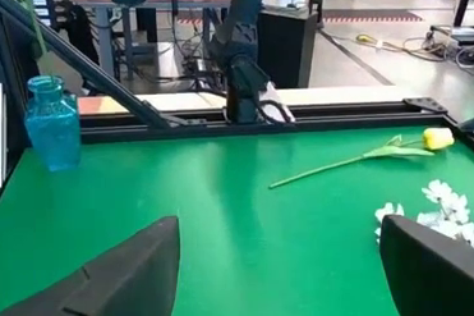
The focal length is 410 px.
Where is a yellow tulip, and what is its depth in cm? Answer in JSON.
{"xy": [437, 136], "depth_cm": 65.9}
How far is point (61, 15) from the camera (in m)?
1.924
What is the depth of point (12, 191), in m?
0.555
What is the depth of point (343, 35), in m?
4.122
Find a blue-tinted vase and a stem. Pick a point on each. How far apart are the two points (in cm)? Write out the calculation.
Blue-tinted vase: at (51, 117), depth ≈ 54.7 cm
Stem: at (346, 161), depth ≈ 63.4 cm
Difference across the image ≈ 41.9 cm
Depth difference = 63.4 - 54.7 = 8.7 cm
Straight-line distance = √(difference across the image² + depth difference²) = √(41.9² + 8.7²) = 42.8 cm
